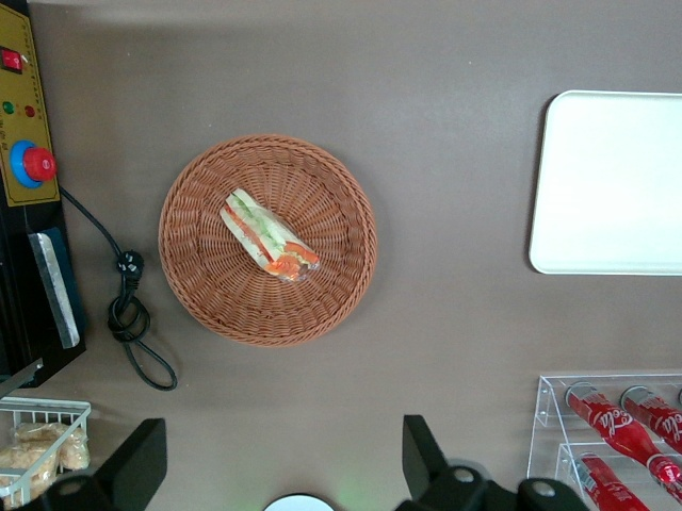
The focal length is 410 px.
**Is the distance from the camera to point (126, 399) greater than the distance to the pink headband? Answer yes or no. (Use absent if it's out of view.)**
absent

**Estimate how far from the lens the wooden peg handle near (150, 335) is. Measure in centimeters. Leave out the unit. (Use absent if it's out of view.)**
absent

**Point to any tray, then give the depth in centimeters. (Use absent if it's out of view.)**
(612, 181), 61.6 centimeters

